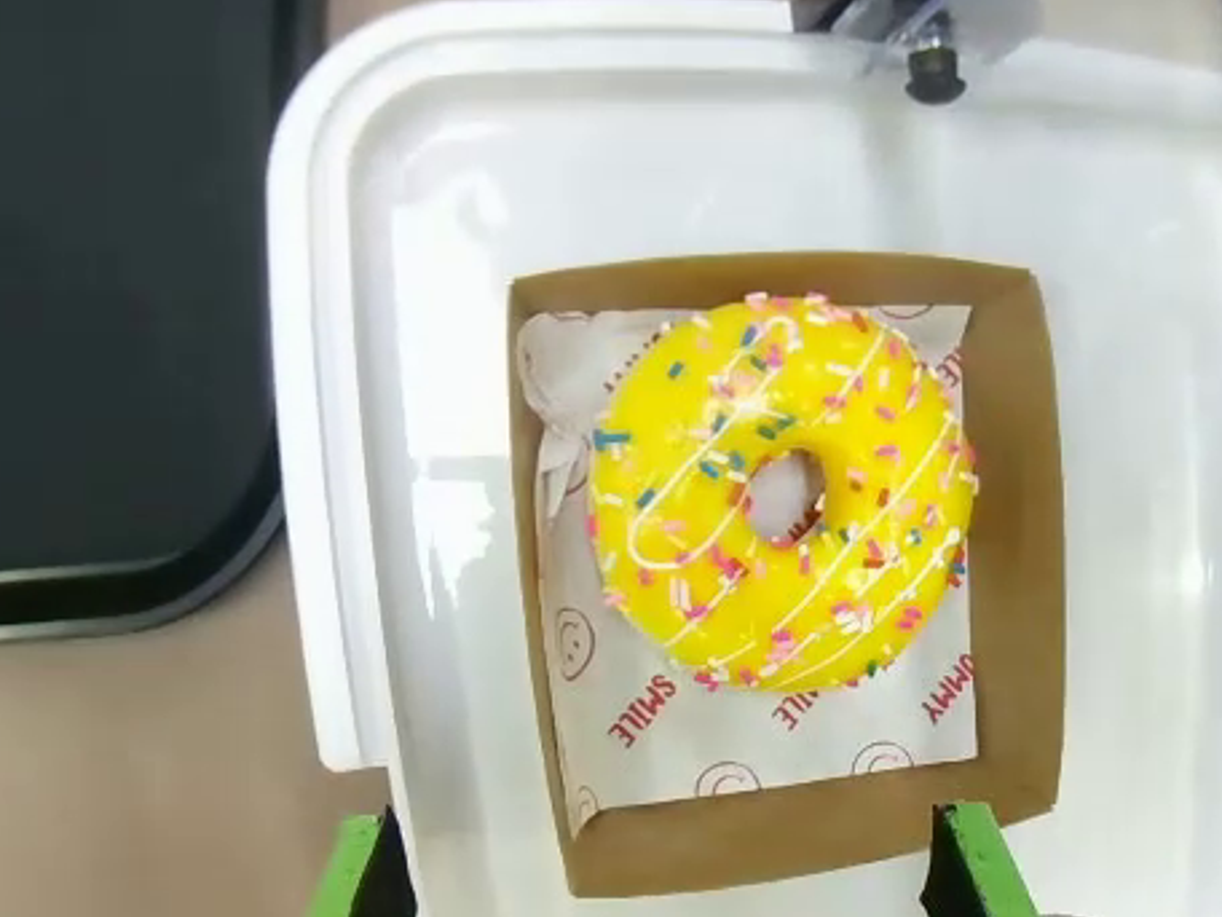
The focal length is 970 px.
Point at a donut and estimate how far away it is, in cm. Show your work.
Location: (743, 384)
Edge pixels: (775, 690), (790, 301)
Size in the image = √((790 - 775)² + (690 - 301)²) = 389 px
Actual size ≈ 8.8 cm
Distance from the camera = focal length · actual size / size in the image = 970 · 8.8 / 389 = 21.9 cm
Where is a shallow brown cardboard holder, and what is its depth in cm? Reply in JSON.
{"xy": [690, 845], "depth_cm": 23.0}
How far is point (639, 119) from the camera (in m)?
0.227
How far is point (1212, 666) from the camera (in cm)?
28.8
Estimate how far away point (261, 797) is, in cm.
22.7
